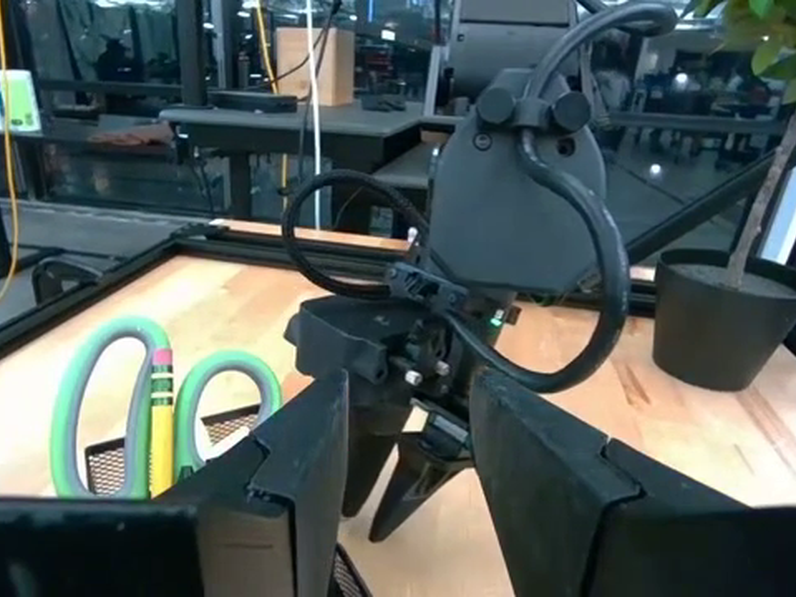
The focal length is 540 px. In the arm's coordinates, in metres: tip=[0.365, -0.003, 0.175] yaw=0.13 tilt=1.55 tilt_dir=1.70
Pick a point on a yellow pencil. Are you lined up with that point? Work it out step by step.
Yellow pencil: pixel (165, 413)
Going straight down, the gripper lands: below the picture
Error right in the picture ~ -0.072 m
Error up in the picture ~ 0.062 m
Picture right, in the arm's axes = (cos(yaw), sin(yaw)) = (cos(0.13), sin(0.13)) = (0.992, 0.130)
Picture up, in the arm's axes = (-sin(yaw), cos(yaw)) = (-0.130, 0.992)
Move = error right * picture right + error up * picture up = -0.072 * (0.992, 0.130) + 0.062 * (-0.130, 0.992) = (-0.079, 0.052) m
Target = tip + move = (0.365, -0.003) + (-0.079, 0.052) = (0.286, 0.049) m
Distance to move = sqrt((-0.079)**2 + 0.052**2) = 0.095 m
Lined up (within 0.02 m)? 0.095 >= 0.02, so no
